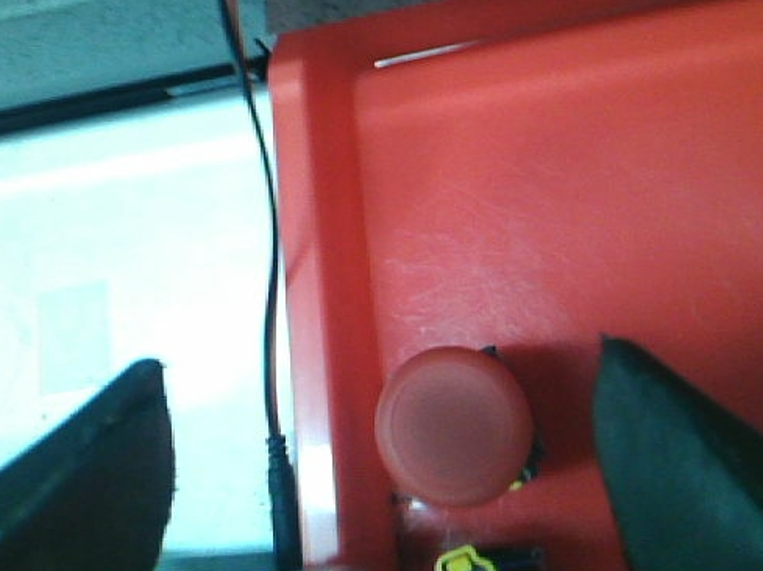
[request] teleop here, will the red button at column 451, row 423 fit between the pads at 8cm open?
a. Yes b. No
[reply] a. Yes
[request] For my depth test, please say which of the red tray at column 629, row 170 and the red button at column 451, row 423 is the farther object.
a. the red tray b. the red button
[reply] a. the red tray
